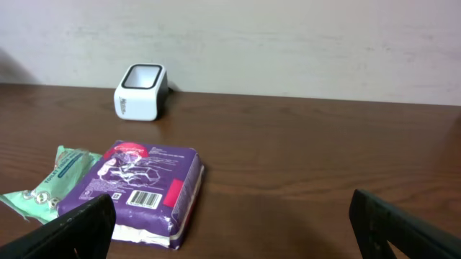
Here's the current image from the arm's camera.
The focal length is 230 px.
**Question:** Tell me the sideways distance I'd have to cover to line up with the barcode at (x=142, y=198). Answer in a sentence.
**Answer:** Compared with the fingertips, the barcode at (x=142, y=198) sits off to the side by 8.7 cm to the left.

**Question:** Do we move right or left to line up with the packet at (x=34, y=202)? Answer in a sentence.
**Answer:** Relative to my fingers, the packet at (x=34, y=202) is on my left.

**Question:** I'm aiming for the purple pack at (x=148, y=175): left or right from here? Answer in a sentence.
**Answer:** The lateral correction needed for the purple pack at (x=148, y=175) is to the left.

**Question:** How far away along the pointing direction is the purple pack at (x=148, y=175) from the gripper fingertips? Answer in a sentence.
**Answer:** The approach-axis offset between the TCP and the purple pack at (x=148, y=175) is 14.4 cm.

**Question:** please estimate depth for the packet at (x=34, y=202)
Answer in a sentence.
**Answer:** Seen from the camera, the packet at (x=34, y=202) lies at a depth of 25.2 cm.

